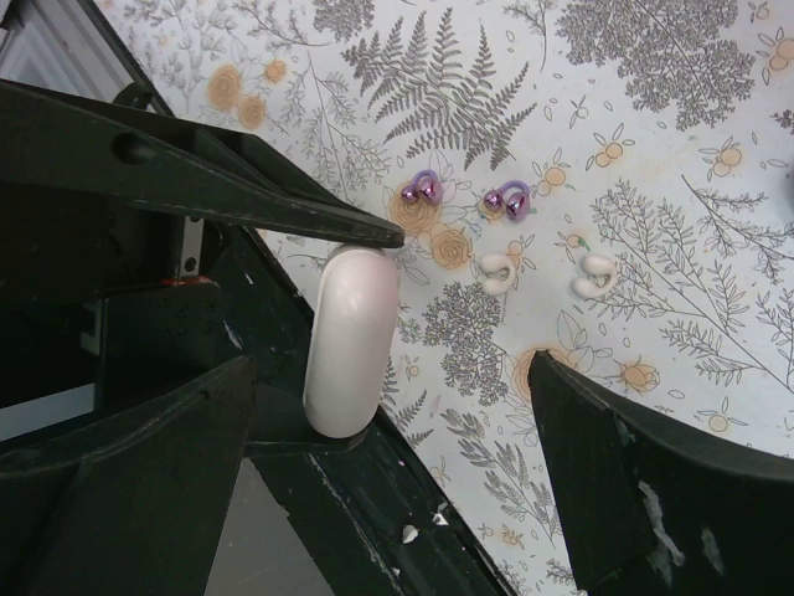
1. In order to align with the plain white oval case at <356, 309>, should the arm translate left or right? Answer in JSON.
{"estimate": "left"}
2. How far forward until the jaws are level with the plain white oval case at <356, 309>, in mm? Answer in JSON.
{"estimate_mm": 9}
